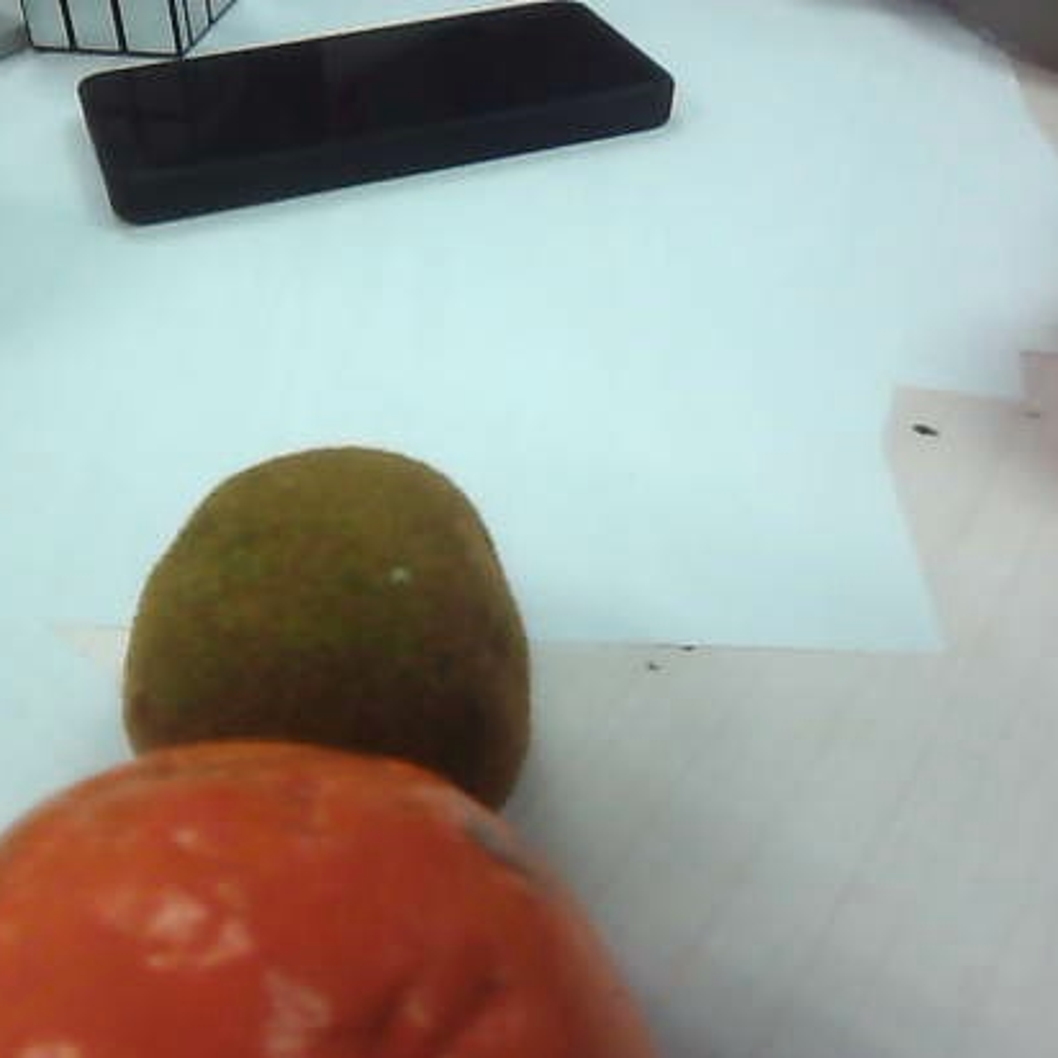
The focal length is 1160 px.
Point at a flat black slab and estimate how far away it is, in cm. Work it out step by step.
Location: (376, 104)
Endpoints: (95, 152), (640, 49)
Size in the image = sqrt((640 - 95)^2 + (152 - 49)^2) = 555 px
Real size: about 16.7 cm
Depth = focal length * real size / size in the image = 1160 * 16.7 / 555 = 34.9 cm
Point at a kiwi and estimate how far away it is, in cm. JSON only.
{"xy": [332, 625], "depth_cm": 14.6}
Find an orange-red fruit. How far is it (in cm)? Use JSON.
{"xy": [263, 1015], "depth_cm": 8.1}
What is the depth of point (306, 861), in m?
0.09
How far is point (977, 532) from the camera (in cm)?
22.2
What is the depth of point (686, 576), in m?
0.22
